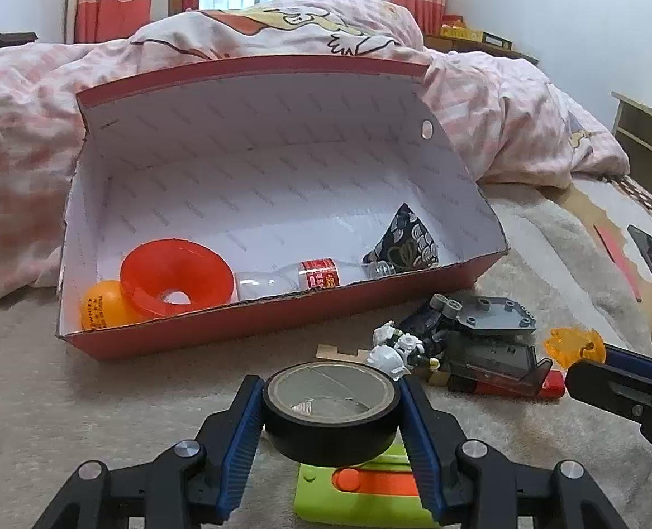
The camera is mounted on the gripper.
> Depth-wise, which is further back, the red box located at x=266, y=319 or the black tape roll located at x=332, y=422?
The red box.
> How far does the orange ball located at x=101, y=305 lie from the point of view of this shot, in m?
Approx. 0.157 metres.
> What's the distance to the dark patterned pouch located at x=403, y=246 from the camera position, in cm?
Approx. 21.5 centimetres.
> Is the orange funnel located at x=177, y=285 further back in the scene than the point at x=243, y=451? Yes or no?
Yes.
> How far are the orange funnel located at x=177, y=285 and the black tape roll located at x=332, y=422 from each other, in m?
Approx. 0.156 metres.
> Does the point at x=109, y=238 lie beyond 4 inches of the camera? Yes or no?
Yes.
